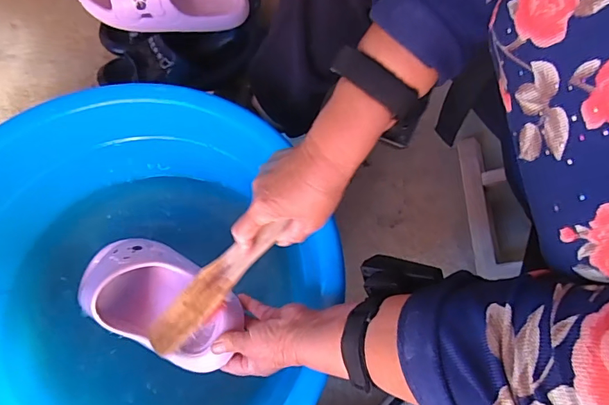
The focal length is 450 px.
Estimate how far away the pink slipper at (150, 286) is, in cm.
50.2
